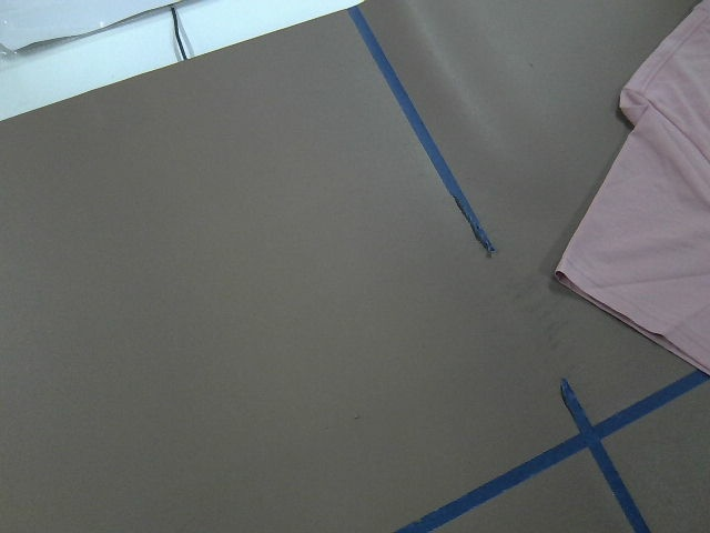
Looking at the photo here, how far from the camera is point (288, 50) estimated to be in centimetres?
44.4

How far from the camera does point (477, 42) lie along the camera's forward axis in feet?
1.50

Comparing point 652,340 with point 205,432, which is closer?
point 205,432

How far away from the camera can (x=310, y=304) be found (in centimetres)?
37.9

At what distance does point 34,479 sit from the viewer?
334 millimetres

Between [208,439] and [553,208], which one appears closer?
[208,439]

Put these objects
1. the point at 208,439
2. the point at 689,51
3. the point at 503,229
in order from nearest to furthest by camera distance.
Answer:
1. the point at 208,439
2. the point at 503,229
3. the point at 689,51

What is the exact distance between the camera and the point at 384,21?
0.46 meters

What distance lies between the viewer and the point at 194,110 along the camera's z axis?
0.42m

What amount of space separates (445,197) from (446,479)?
209 mm

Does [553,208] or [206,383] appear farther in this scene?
[553,208]

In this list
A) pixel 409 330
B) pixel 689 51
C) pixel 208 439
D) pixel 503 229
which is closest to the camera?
pixel 208 439

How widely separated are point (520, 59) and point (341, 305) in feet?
0.90

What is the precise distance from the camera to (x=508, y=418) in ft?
1.19

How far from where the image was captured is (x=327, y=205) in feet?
1.32

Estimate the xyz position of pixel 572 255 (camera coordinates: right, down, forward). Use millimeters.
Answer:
(169, -11, 401)

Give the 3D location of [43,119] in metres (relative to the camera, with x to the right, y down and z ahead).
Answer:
(-0.249, -0.120, 0.411)

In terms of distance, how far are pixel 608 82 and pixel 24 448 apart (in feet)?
1.76

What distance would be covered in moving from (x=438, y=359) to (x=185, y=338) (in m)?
0.18

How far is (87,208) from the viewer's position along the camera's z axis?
391 mm

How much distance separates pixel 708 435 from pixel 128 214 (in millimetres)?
455

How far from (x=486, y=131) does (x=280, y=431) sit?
28.8cm

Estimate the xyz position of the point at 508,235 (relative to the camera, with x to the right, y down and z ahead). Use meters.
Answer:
(0.120, -0.026, 0.405)
